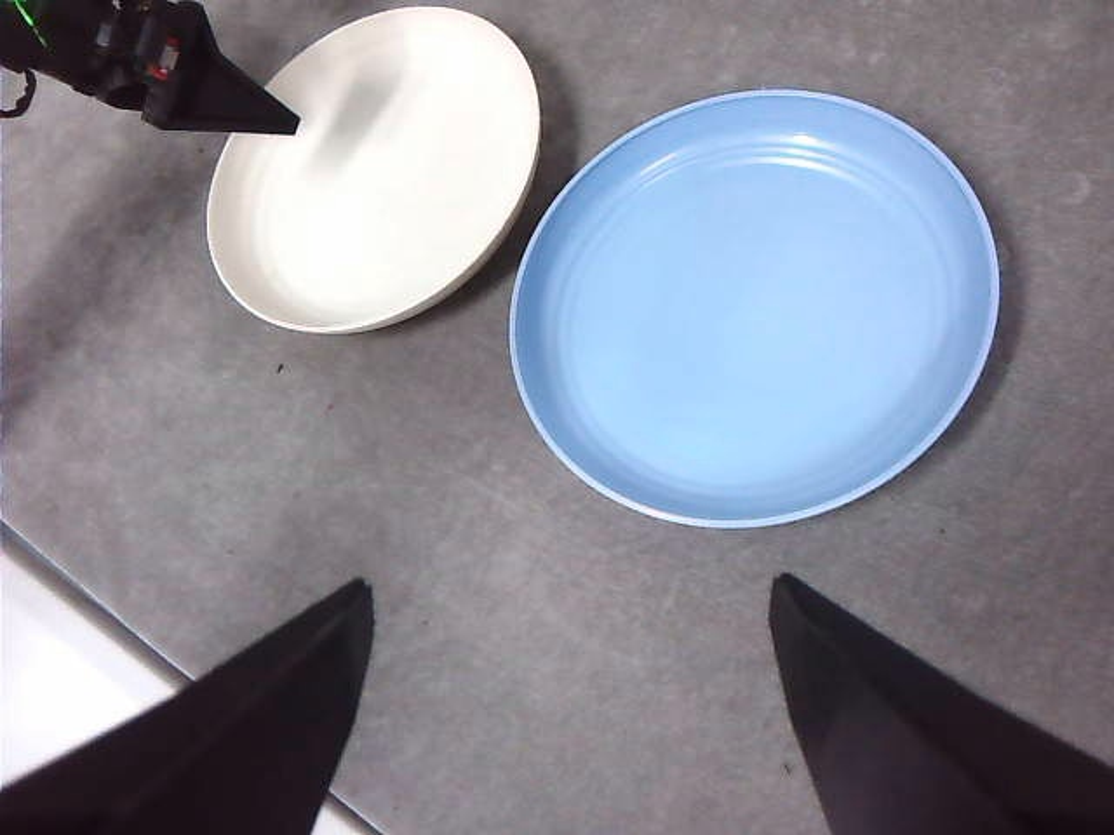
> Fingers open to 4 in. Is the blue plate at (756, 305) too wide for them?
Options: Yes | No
Yes
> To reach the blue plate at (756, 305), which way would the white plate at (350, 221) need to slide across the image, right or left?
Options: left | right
right
